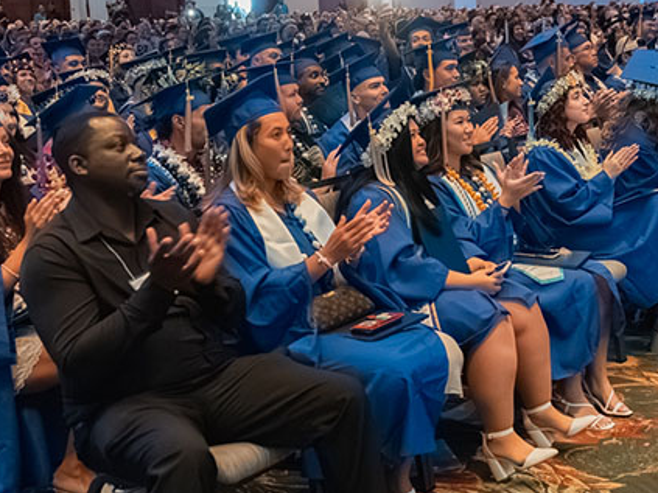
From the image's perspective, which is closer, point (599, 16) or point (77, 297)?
point (77, 297)

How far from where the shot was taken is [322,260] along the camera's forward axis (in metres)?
3.31

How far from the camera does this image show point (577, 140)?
198 inches

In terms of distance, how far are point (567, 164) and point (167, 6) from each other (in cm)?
1946

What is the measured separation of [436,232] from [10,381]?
4.58ft

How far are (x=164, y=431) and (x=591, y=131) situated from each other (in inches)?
112

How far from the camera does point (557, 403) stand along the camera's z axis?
14.3 feet

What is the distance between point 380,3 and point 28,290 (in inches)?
818

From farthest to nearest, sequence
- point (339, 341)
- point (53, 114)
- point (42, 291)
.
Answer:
point (53, 114) > point (339, 341) > point (42, 291)

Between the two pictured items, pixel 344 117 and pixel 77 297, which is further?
pixel 344 117

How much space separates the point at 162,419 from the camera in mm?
2961

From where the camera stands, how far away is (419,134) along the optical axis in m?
3.99

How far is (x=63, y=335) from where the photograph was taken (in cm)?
298

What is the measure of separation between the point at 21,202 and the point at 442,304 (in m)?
1.37

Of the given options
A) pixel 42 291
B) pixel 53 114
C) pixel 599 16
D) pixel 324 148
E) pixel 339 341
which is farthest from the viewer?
pixel 599 16

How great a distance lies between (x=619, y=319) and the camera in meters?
4.72

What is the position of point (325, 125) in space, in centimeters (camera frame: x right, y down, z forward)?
(-2, -75, 740)

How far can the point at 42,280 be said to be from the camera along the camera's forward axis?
9.84 ft

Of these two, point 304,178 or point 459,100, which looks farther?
point 304,178

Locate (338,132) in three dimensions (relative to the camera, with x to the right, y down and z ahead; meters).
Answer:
(0.05, -0.60, 6.28)

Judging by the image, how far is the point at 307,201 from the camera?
3.74 m

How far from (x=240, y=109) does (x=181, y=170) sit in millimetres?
847

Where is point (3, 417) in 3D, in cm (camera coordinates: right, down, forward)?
(-93, 49, 366)
